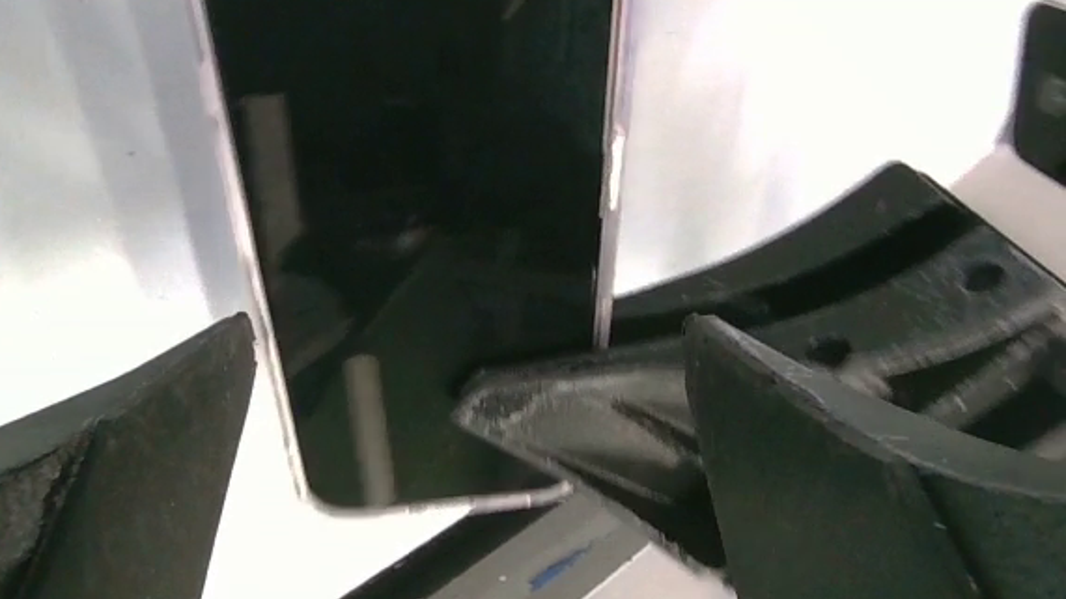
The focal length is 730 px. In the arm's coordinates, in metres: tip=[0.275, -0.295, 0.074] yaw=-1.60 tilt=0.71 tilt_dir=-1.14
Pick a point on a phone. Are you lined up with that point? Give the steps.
Phone: pixel (413, 148)
Going straight down, the gripper lands at: (443, 314)
Error right in the image: about -0.003 m
Error up in the image: about 0.038 m
Image right, in the arm's axes = (cos(yaw), sin(yaw)) = (cos(-1.60), sin(-1.60)) = (-0.029, -1.000)
Image up, in the arm's axes = (-sin(yaw), cos(yaw)) = (1.000, -0.029)
Move = error right * image right + error up * image up = -0.003 * (-0.029, -1.000) + 0.038 * (1.000, -0.029) = (0.038, 0.002) m
Target = tip + move = (0.275, -0.295) + (0.038, 0.002) = (0.313, -0.293) m
Length of the move = sqrt(0.038^2 + 0.002^2) = 0.038 m
Lined up (within 0.02 m)? 0.038 >= 0.02, so no
